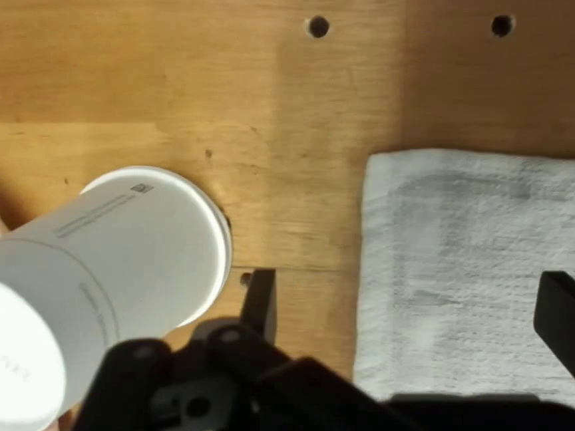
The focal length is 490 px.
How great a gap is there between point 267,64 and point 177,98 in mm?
49

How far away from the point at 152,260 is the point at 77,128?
0.339 ft

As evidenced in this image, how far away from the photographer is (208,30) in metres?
0.236

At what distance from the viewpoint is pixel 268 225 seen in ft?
0.831

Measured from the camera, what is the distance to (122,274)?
18.7 centimetres

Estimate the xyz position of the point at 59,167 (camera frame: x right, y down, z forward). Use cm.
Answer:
(-12.3, -2.6, 27.2)

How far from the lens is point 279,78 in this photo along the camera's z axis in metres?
0.234

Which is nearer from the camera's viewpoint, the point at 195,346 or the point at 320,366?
the point at 320,366

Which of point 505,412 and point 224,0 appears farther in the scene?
point 224,0

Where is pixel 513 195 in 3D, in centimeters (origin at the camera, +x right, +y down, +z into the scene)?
(10.4, -0.9, 21.8)

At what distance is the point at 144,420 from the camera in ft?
0.292

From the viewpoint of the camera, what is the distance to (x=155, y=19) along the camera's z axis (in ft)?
0.789

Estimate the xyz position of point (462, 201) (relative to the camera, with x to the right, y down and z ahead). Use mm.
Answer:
(82, -6, 224)

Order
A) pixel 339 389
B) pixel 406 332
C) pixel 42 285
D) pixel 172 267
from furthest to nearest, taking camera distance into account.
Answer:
pixel 406 332 > pixel 172 267 > pixel 42 285 > pixel 339 389

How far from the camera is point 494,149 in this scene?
22.0 centimetres

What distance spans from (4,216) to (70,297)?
155 millimetres

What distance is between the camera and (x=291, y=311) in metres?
0.261

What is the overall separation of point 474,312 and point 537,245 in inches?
1.74

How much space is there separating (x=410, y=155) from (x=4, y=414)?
0.186m

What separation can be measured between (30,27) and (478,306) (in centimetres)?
26.4

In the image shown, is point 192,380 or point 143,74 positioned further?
point 143,74

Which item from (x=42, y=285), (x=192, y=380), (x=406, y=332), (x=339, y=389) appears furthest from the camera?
(x=406, y=332)

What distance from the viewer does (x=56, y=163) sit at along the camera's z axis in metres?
0.272
